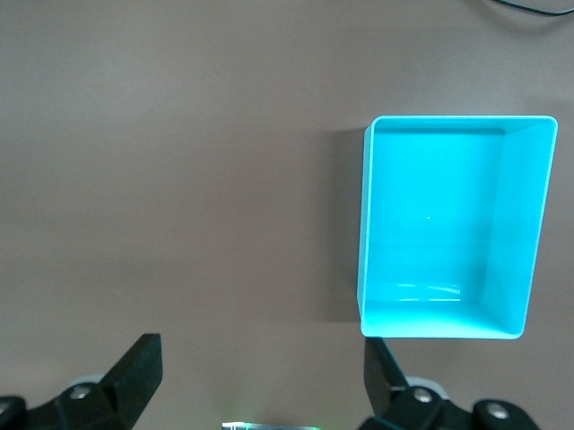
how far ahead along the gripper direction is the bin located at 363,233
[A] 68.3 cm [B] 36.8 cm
B
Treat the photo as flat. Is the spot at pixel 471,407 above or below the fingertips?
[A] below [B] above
A
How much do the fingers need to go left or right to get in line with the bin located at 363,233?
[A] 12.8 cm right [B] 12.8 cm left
A
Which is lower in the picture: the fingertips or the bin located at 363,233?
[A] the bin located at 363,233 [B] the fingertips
B
